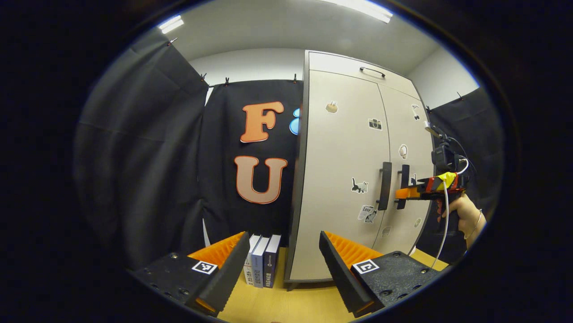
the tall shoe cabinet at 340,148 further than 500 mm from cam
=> No
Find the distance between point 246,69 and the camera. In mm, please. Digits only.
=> 978
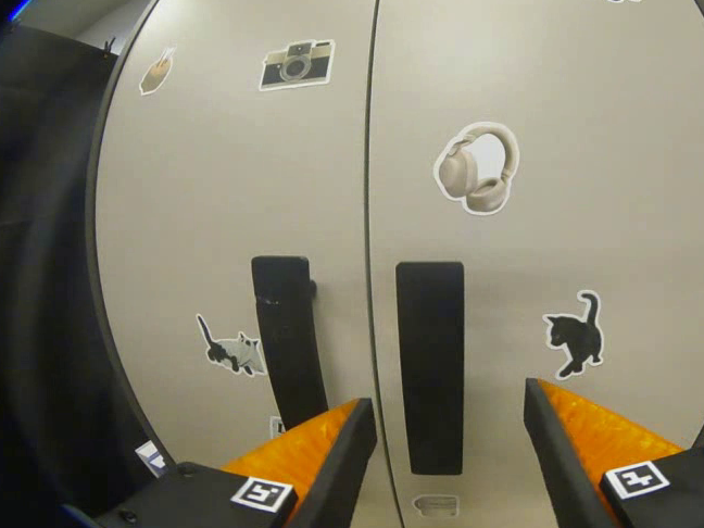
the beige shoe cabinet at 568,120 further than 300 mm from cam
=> No
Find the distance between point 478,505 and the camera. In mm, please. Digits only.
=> 229
